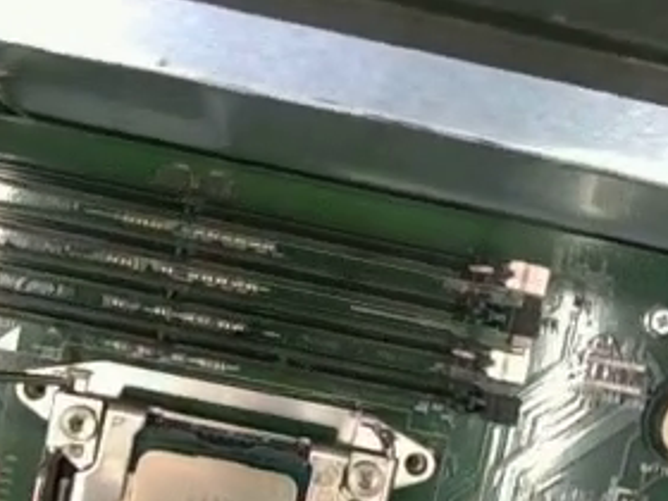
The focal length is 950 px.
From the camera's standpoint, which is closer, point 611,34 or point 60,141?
point 611,34

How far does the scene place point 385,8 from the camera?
8.1 centimetres

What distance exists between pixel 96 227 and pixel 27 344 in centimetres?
3.3

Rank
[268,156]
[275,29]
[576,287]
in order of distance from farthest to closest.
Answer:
1. [576,287]
2. [268,156]
3. [275,29]

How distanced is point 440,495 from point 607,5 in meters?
0.17

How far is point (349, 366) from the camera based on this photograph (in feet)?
0.76

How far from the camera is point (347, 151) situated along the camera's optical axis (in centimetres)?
20.0

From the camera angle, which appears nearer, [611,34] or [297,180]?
[611,34]

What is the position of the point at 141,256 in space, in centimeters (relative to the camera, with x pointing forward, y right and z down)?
(22.6, -4.6, 0.2)

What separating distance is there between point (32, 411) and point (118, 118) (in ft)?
0.24

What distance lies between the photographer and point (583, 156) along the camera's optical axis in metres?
0.08

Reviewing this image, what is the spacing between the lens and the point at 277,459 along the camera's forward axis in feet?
0.74

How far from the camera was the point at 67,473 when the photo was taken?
8.79 inches

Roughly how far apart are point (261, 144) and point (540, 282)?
0.07 m

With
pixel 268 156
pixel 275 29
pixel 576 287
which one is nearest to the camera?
pixel 275 29

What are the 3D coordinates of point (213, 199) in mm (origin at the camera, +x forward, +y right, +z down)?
(228, -29, -12)

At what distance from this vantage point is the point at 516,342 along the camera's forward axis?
0.22 metres

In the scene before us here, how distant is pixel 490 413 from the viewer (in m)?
0.22

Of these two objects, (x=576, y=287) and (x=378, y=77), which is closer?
(x=378, y=77)

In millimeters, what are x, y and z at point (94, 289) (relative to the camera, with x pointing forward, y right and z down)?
(225, -58, 10)

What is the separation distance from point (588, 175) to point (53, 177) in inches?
6.44

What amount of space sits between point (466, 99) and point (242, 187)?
15.0cm

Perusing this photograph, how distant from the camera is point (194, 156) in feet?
0.75
